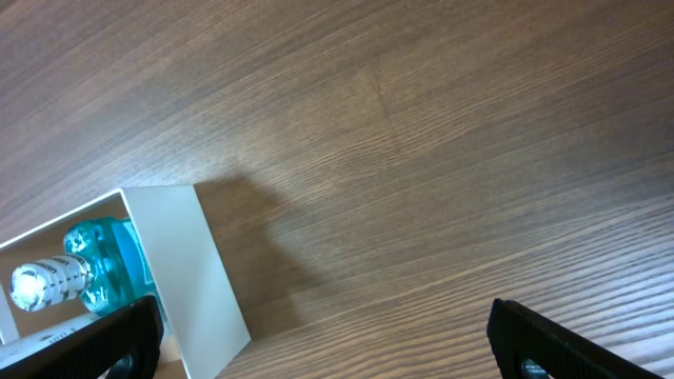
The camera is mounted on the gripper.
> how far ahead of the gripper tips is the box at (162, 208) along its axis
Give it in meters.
0.210 m.
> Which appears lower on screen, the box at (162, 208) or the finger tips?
The finger tips.
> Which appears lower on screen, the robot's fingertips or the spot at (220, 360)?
The spot at (220, 360).
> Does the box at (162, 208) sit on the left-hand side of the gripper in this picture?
Yes.
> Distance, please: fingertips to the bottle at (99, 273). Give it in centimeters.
23.8 cm.
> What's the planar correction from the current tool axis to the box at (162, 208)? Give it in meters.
Left: 0.163 m, down: 0.080 m.
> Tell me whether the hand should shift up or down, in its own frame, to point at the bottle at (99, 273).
Down.
